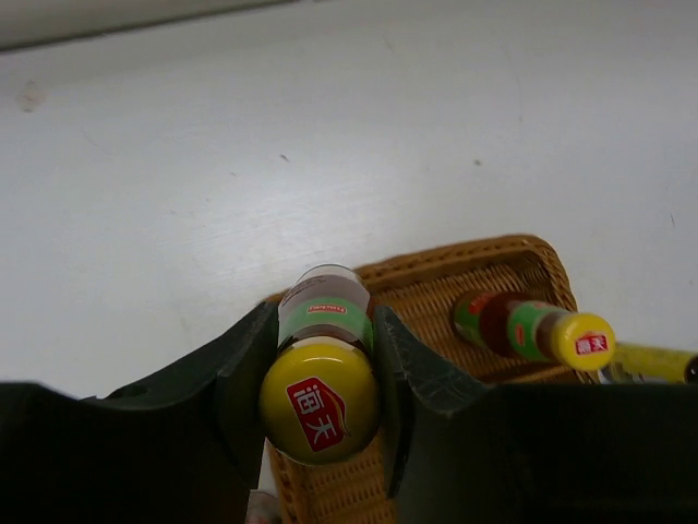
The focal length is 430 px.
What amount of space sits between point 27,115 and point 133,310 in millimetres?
230

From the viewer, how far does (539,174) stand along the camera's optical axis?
0.465 metres

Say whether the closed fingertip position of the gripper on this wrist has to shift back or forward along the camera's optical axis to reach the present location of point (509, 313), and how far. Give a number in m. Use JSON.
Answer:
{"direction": "forward", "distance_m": 0.157}

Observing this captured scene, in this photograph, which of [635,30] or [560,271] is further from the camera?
[635,30]

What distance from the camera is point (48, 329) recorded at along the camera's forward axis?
1.333 ft

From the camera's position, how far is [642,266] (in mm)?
460

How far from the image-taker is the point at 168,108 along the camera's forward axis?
0.443 meters

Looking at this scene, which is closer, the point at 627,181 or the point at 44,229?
the point at 44,229

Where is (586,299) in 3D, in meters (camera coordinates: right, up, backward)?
(0.260, -0.035, -0.451)

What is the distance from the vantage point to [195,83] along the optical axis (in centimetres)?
44.9

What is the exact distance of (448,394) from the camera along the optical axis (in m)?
0.073

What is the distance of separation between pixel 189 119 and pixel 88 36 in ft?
0.472

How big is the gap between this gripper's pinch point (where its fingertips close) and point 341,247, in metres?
0.291

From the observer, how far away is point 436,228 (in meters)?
0.449

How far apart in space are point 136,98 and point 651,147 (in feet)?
1.861

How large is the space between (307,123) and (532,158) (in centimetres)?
24.9

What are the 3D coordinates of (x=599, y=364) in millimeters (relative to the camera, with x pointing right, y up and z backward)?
(147, -55, -241)

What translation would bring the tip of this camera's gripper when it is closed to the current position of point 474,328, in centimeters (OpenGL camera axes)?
(11.7, -3.5, -20.7)

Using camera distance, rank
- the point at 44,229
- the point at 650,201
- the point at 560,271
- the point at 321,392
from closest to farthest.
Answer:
the point at 321,392, the point at 560,271, the point at 44,229, the point at 650,201

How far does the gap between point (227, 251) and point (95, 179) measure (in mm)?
152

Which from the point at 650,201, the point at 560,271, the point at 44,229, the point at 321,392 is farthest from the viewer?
the point at 650,201

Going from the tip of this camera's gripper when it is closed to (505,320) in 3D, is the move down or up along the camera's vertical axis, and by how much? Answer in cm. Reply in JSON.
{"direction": "down", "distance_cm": 2.2}

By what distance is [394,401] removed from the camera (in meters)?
0.084

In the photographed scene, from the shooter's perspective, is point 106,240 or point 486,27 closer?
point 106,240

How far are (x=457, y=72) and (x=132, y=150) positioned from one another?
0.358 metres

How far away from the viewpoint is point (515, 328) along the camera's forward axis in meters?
0.294

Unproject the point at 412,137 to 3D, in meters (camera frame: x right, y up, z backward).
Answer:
(0.077, 0.139, -0.459)
